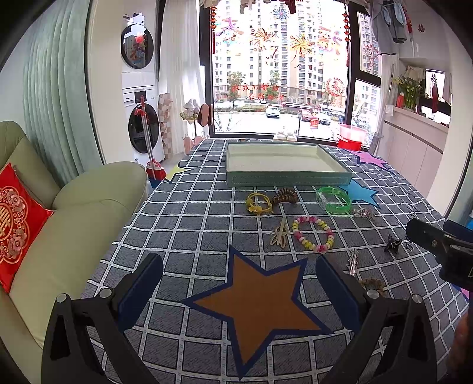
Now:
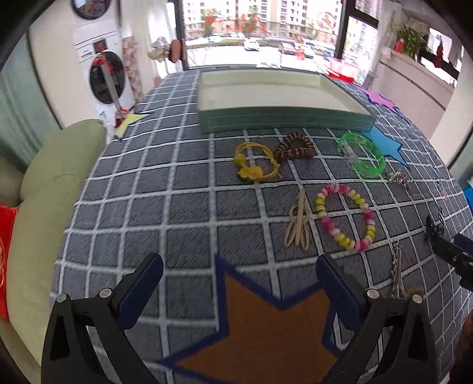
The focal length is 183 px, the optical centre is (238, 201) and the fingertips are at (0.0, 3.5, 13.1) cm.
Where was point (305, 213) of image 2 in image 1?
[285, 230]
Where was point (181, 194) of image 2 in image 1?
[213, 217]
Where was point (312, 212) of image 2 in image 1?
[290, 230]
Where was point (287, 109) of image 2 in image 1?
[282, 173]
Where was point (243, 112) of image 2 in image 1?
[255, 174]
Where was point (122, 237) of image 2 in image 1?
[173, 234]
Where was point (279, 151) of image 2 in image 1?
[273, 198]
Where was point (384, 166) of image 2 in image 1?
[350, 206]
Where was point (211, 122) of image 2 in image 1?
[234, 179]
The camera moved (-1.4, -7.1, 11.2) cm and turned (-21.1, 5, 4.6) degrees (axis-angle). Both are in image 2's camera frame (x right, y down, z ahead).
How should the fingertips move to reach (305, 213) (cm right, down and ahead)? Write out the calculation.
Same point in image 1: (285, 230)
Lens distortion: small
Corrected for the turn = (285, 230) rotated by (21.1, -5, -4.6) degrees = (268, 159)
Shift in y = 159 - 213 = -54 px
Pixels from centre = 159 - 201 = -42 px
Depth = (focal length * move down - pixels from centre * move ahead) / shift = (183 * (-7.1) - (-42) * 11.2) / (-54) = (-1299.3 - (-470.4)) / (-54) = -828.9 / (-54) = 15.3 cm
Right of the camera ~ 6.0 cm
Down from the camera ~ 1.0 cm
From the fingertips = (right, down, depth) - fingertips = (6.0, 1.0, 15.3) - (0.0, 3.5, 13.1) = (6.0, -2.5, 2.2) cm
Between the fingers? no
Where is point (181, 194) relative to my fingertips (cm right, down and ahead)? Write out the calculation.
Same point in image 1: (213, 217)
Lens distortion: small
Corrected for the turn = (213, 217) rotated by (21.1, -5, -4.6) degrees = (194, 151)
Shift in y = 151 - 194 = -43 px
Pixels from centre = 151 - 201 = -50 px
Depth = (focal length * move down - pixels from centre * move ahead) / shift = (183 * (-7.1) - (-50) * 11.2) / (-43) = (-1299.3 - (-560)) / (-43) = -739.3 / (-43) = 17.2 cm
Right of the camera = (x - centre x) * depth / focal length = (181 - 238) * 17.2 / 183 = -5.4 cm
Down from the camera = (y - centre y) * depth / focal length = (194 - 201) * 17.2 / 183 = -0.7 cm
From the fingertips = (right, down, depth) - fingertips = (-5.4, -0.7, 17.2) - (0.0, 3.5, 13.1) = (-5.4, -4.2, 4.1) cm
Between the fingers? no
